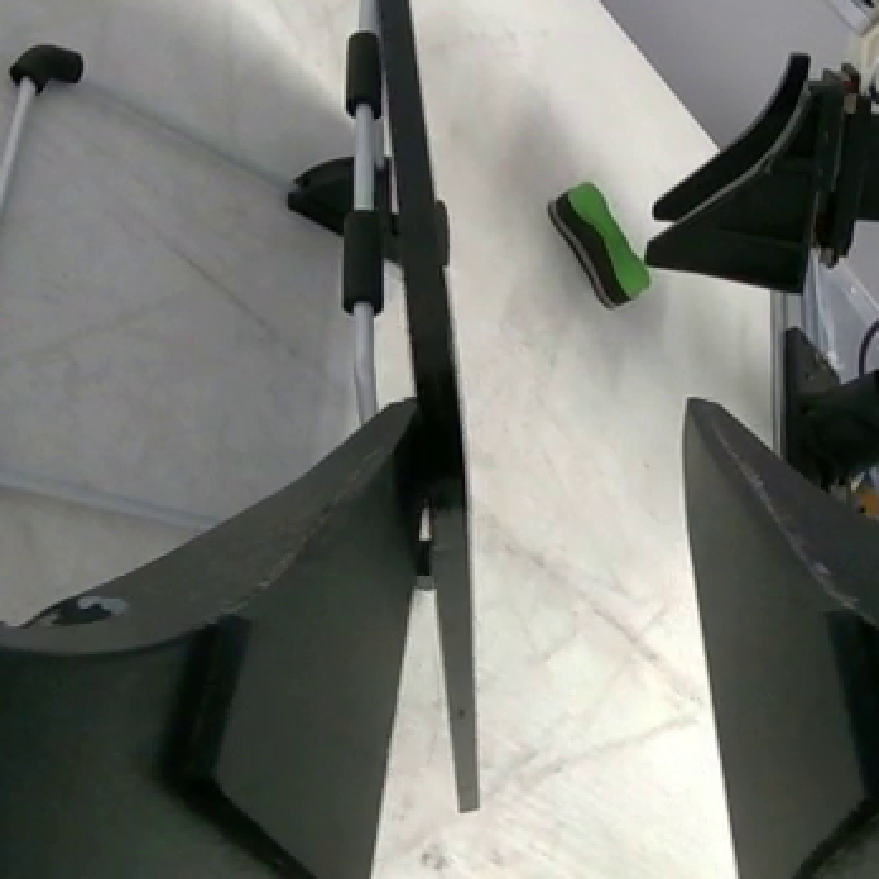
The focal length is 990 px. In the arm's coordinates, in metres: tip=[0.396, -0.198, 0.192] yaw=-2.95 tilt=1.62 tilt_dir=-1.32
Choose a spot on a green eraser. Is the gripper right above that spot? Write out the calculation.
Green eraser: pixel (584, 218)
Spot straight below the gripper: (15, 729)
Offset right in the image ≈ 0.189 m
Offset up in the image ≈ 0.331 m
Image right, in the arm's axes = (cos(yaw), sin(yaw)) = (cos(-2.95), sin(-2.95)) = (-0.982, -0.190)
Image up, in the arm's axes = (-sin(yaw), cos(yaw)) = (0.190, -0.982)
Move = offset right × image right + offset up × image up = 0.189 × (-0.982, -0.190) + 0.331 × (0.190, -0.982) = (-0.123, -0.361) m
Goal = tip + move = (0.396, -0.198) + (-0.123, -0.361) = (0.273, -0.559) m
Length of the move = √((-0.123)² + (-0.361)²) = 0.381 m
Lined up (within 0.02 m)? 0.381 ≥ 0.02, so no
